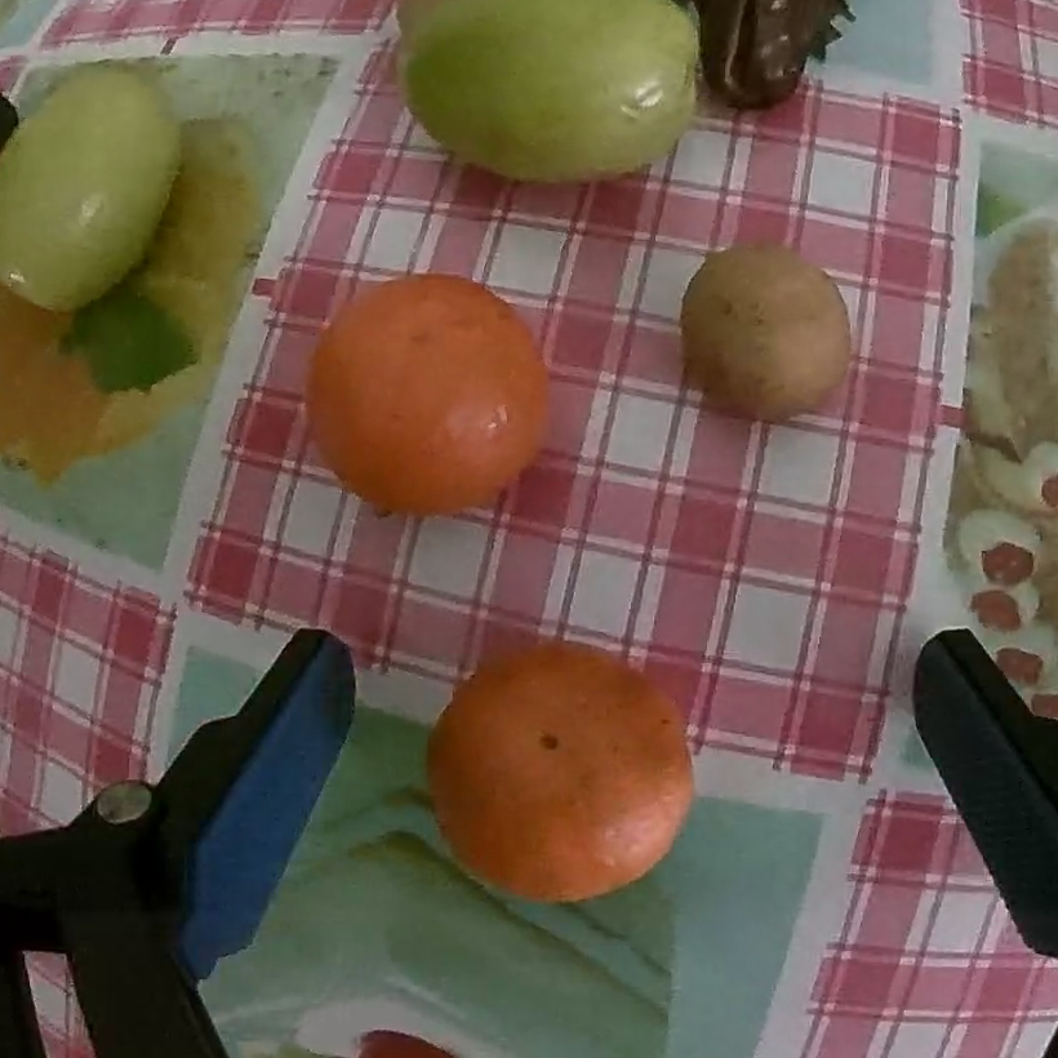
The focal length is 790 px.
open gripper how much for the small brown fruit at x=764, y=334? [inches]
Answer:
1.0 in wide.
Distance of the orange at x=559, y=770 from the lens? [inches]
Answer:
The depth is 3.6 in.
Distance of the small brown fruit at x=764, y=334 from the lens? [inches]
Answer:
4.2 in, roughly.
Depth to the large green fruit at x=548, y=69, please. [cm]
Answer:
The camera is 11.0 cm from the large green fruit at x=548, y=69.
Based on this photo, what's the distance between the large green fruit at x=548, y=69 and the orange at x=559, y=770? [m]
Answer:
Estimated: 0.098 m.
